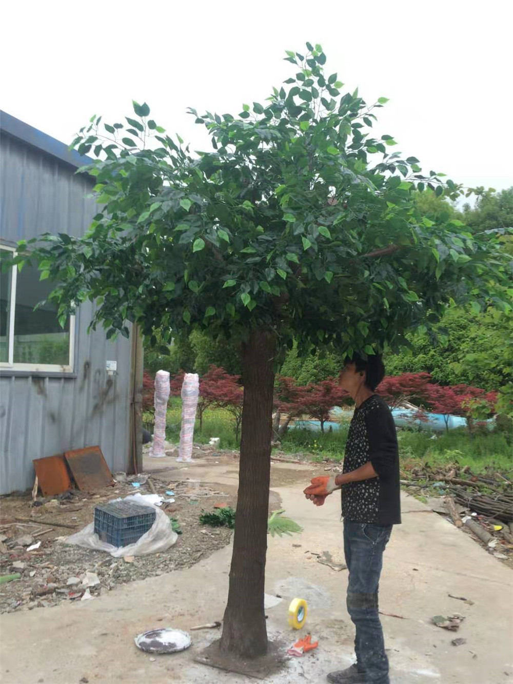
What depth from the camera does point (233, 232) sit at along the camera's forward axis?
269 cm

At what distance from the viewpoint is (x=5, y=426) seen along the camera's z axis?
262 inches

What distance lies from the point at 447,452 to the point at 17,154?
8.61m

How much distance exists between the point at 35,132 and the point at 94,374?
313 cm

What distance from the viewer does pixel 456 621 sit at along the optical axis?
4.09 m

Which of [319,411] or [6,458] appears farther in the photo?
[319,411]

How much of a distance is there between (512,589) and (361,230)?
12.0ft

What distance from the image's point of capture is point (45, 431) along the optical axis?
7.22m

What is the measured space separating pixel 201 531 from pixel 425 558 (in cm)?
220

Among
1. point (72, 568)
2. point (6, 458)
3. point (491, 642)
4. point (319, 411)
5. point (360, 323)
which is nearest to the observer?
point (360, 323)

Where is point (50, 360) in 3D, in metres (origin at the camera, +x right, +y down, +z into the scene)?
(-2.59, 0.23, 7.35)

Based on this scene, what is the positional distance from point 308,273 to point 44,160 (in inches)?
218

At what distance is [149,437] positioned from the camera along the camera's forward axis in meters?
11.2

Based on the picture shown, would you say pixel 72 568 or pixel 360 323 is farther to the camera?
pixel 72 568

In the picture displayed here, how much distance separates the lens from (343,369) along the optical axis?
3391 mm

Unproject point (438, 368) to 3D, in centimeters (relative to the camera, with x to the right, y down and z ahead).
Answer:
(492, 71, 1588)

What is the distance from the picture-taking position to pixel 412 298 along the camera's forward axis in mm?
2785

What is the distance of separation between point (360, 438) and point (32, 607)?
265 centimetres

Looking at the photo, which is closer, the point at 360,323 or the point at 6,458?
the point at 360,323

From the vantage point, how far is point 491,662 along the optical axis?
3520 mm

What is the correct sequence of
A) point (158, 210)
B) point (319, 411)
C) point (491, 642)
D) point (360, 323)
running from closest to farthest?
point (158, 210)
point (360, 323)
point (491, 642)
point (319, 411)

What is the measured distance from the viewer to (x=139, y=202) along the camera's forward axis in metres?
2.64

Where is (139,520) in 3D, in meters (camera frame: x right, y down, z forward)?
(-1.07, 1.64, 5.38)
